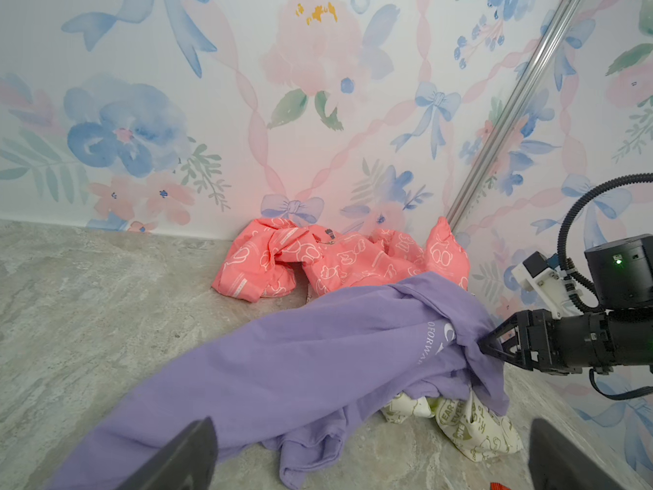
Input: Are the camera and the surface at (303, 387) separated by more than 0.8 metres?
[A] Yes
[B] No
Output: B
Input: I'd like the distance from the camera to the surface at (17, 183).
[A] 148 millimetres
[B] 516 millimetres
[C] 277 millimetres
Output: B
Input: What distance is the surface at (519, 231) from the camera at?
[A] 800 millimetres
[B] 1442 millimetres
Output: A
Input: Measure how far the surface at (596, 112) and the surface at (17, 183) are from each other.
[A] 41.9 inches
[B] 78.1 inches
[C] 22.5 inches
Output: A
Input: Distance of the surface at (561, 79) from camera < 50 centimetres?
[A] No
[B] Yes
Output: A
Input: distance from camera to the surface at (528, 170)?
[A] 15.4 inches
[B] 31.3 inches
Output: B
